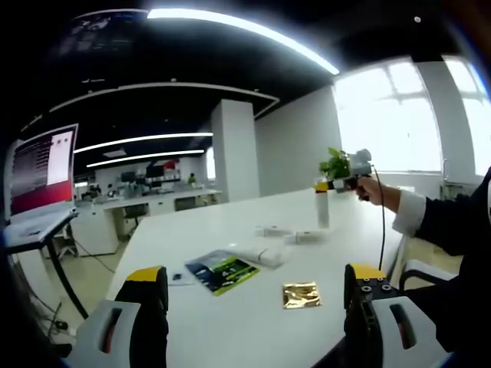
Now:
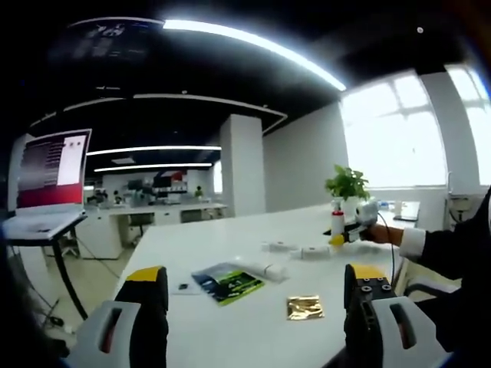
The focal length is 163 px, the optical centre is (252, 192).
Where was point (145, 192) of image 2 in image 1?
[138, 183]
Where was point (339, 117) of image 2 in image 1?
[332, 101]
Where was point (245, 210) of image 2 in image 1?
[239, 195]
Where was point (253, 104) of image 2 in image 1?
[244, 89]
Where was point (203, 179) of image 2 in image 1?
[196, 166]
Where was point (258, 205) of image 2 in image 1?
[252, 190]
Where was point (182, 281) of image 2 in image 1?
[175, 271]
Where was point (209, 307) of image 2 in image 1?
[204, 297]
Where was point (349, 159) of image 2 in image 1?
[342, 141]
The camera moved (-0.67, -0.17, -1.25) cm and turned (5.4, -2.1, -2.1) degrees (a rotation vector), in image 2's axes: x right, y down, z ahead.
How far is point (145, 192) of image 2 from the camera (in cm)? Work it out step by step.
Match in image 1: (138, 183)
Lens distortion: too large to triangulate
Depth ≈ 463.0 cm
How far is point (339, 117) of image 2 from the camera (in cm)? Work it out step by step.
Match in image 1: (332, 101)
Lens distortion: too large to triangulate
Depth ≈ 234.7 cm
